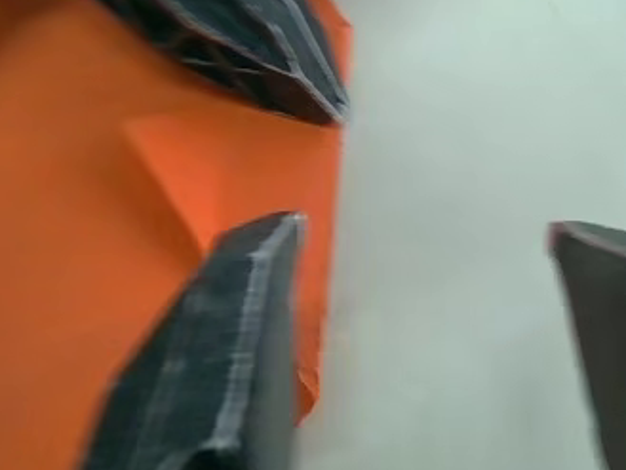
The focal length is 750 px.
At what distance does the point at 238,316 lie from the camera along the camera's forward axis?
7.2 cm

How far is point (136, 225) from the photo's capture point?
134 millimetres

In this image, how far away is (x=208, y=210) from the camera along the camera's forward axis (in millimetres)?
137

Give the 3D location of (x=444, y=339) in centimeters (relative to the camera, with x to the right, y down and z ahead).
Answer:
(2.6, 2.1, 15.1)

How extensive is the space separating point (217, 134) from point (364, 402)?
0.204 feet

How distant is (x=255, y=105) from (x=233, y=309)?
0.318 ft

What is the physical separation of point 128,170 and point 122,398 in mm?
81

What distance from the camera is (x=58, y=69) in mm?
152

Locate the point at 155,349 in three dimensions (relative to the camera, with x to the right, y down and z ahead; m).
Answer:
(-0.014, 0.010, 0.070)

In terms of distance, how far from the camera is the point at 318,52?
15.7 cm

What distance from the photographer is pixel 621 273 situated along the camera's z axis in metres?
0.080

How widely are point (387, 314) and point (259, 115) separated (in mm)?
51

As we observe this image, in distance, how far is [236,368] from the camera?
0.067 meters

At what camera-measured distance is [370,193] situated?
162mm

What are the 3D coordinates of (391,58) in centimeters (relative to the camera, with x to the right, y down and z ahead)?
(1.9, -4.4, 18.1)

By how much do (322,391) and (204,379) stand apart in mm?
77

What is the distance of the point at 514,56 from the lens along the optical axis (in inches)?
7.75

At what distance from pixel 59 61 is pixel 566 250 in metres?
0.107
